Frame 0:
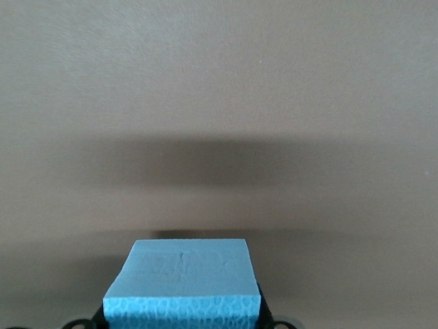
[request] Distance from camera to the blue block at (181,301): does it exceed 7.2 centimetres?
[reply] yes
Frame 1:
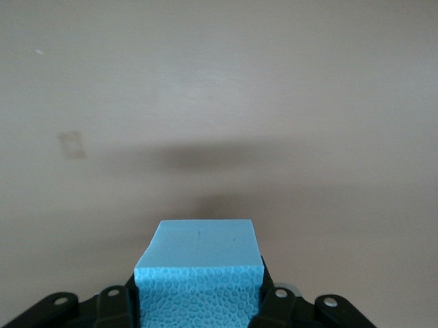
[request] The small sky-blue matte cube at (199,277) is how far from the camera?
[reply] Roughly 11.9 centimetres.
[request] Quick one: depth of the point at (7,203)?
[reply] I'd estimate 27.3 centimetres.
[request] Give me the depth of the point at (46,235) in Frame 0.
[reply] The camera is 19.2 centimetres from the point at (46,235) in Frame 0.
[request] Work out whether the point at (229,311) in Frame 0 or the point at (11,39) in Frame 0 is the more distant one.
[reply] The point at (11,39) in Frame 0, I'd say.
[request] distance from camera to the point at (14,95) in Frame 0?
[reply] That's 17.2 centimetres.
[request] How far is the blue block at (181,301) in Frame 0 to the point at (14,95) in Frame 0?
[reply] Best guess: 14.2 centimetres.
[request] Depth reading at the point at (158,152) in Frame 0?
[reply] Somewhere near 18.9 centimetres.
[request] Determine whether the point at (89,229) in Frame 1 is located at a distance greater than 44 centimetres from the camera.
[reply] no
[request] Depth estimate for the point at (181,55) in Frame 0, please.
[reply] About 17.9 centimetres.
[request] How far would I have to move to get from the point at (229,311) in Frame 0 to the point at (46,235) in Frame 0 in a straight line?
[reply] 13.0 centimetres or so.
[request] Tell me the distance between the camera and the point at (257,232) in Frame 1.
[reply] That's 30.0 centimetres.
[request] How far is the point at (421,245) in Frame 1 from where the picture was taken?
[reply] It's roughly 31.9 centimetres from the lens.
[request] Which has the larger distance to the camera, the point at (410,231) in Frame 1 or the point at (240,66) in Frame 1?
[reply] Looks like the point at (410,231) in Frame 1.
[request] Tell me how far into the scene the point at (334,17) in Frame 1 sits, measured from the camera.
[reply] 26.5 centimetres, roughly.
